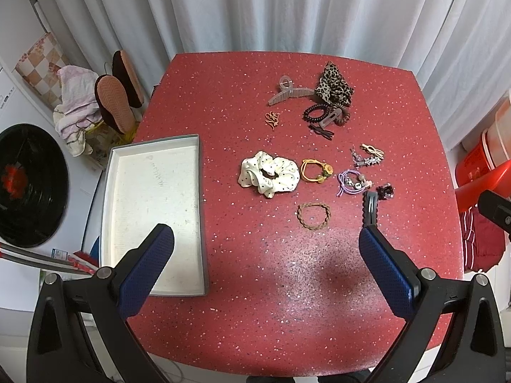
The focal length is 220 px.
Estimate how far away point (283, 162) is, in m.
0.39
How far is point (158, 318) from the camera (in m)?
0.29
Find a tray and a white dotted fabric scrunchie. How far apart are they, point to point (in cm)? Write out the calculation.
Tray: pixel (154, 178), depth ≈ 40.4 cm
White dotted fabric scrunchie: pixel (285, 168), depth ≈ 39.2 cm
Difference in the image plane ≈ 25.7 cm
Depth difference = 40.4 - 39.2 = 1.2 cm
Straight-line distance = √(difference in the image plane² + depth difference²) = √(25.7² + 1.2²) = 25.7 cm
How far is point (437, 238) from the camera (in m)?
0.34
